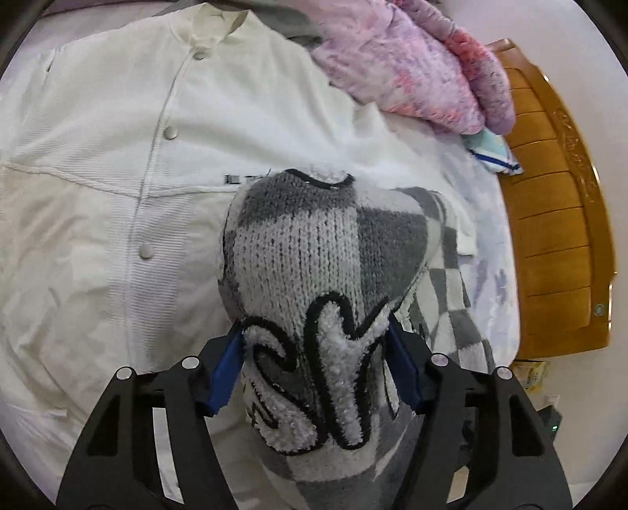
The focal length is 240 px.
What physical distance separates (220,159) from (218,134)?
0.032m

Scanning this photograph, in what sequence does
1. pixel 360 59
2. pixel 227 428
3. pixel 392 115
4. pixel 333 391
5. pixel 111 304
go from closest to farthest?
1. pixel 333 391
2. pixel 111 304
3. pixel 227 428
4. pixel 360 59
5. pixel 392 115

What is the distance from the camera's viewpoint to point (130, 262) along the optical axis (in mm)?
160

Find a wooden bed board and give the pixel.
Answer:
(557, 219)

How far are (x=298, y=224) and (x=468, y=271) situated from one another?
598mm

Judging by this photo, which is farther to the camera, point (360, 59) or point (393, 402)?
point (360, 59)

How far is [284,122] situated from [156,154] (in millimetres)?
164

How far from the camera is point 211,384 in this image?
0.066m

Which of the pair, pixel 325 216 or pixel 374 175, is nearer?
pixel 325 216

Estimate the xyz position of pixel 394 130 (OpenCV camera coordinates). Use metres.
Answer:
(0.173, -0.262, 0.452)

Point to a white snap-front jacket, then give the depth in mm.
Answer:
(117,165), 159 mm

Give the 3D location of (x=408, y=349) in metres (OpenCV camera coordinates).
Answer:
(0.035, 0.037, 0.080)

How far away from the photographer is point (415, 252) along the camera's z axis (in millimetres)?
105

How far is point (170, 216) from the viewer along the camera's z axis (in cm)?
18.7

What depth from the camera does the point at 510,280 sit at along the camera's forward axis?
74.4 cm

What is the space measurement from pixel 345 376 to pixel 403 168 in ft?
1.364

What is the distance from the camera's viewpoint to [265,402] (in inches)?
3.67

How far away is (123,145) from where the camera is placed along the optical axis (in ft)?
0.532

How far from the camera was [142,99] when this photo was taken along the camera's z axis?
172mm
